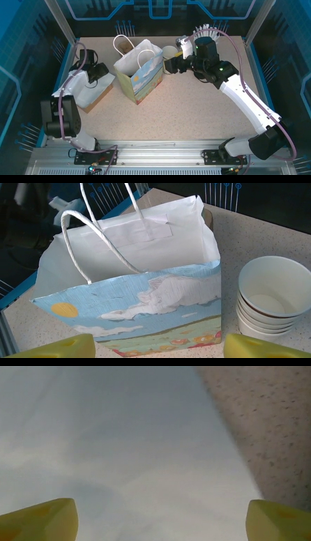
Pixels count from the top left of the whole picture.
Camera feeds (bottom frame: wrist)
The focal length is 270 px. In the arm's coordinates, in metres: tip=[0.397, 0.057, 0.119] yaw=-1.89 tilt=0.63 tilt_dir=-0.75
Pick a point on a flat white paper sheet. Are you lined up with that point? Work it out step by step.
Flat white paper sheet: pixel (74, 421)
Spot straight below the gripper: (129, 484)
Offset right in the image ~ -0.031 m
Offset up in the image ~ 0.036 m
Image right, in the arm's axes = (cos(yaw), sin(yaw)) = (cos(-1.89), sin(-1.89)) = (-0.314, -0.949)
Image up, in the arm's axes = (-sin(yaw), cos(yaw)) = (0.949, -0.314)
Move = offset right * image right + offset up * image up = -0.031 * (-0.314, -0.949) + 0.036 * (0.949, -0.314) = (0.044, 0.018) m
Goal = tip + move = (0.397, 0.057) + (0.044, 0.018) = (0.441, 0.075) m
Distance to move = sqrt(0.044**2 + 0.018**2) = 0.048 m
Lined up (within 0.02 m)? 0.048 >= 0.02, so no
